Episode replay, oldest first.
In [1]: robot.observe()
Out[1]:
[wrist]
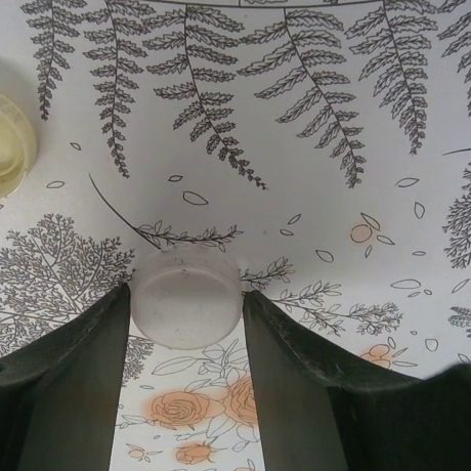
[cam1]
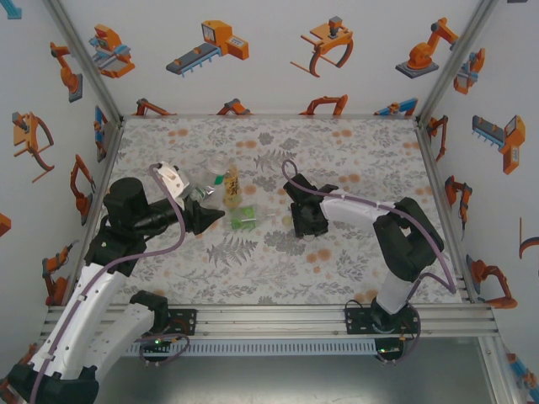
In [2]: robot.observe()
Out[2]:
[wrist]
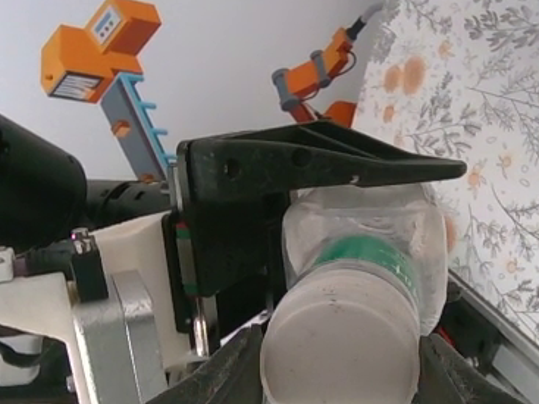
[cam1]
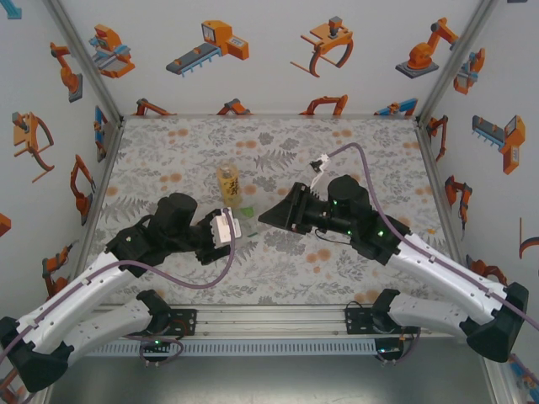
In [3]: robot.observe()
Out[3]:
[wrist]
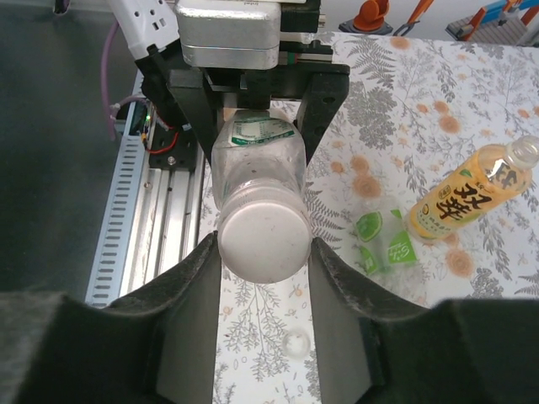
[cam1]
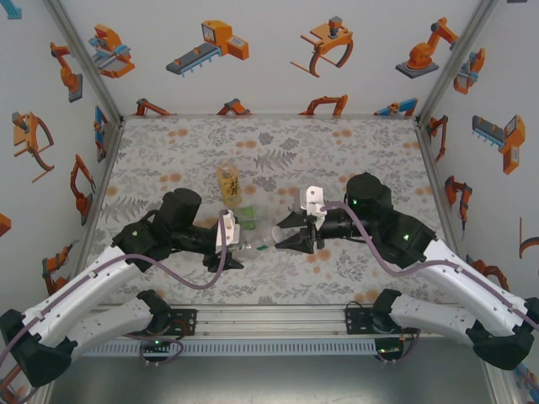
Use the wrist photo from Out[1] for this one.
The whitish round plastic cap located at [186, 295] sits 1 centimetre from the gripper's fingertips.
